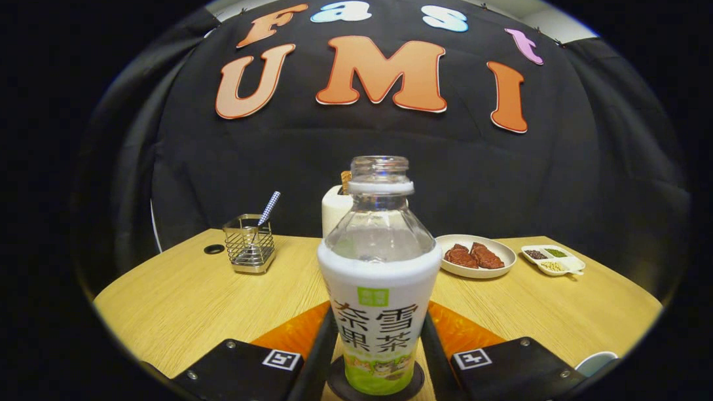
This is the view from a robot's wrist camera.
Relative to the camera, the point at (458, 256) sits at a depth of 0.374 metres.
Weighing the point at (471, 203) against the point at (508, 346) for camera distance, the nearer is the point at (508, 346).
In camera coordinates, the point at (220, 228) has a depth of 0.609 metres.
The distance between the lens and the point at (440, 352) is 0.067 metres.
